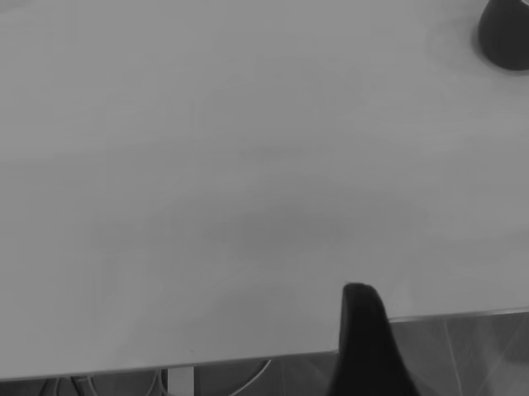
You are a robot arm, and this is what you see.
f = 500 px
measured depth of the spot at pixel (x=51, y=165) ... 52.8 cm
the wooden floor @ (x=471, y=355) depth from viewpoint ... 133.6 cm
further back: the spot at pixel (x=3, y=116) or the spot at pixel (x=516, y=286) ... The spot at pixel (x=3, y=116)
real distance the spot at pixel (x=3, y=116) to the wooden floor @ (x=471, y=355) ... 123.2 cm
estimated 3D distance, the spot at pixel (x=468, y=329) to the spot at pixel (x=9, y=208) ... 121.6 cm
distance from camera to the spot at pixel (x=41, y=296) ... 46.5 cm
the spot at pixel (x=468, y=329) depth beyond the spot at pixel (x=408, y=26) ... 76.0 cm
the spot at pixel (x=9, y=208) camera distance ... 50.6 cm
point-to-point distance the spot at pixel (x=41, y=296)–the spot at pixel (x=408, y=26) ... 49.9 cm
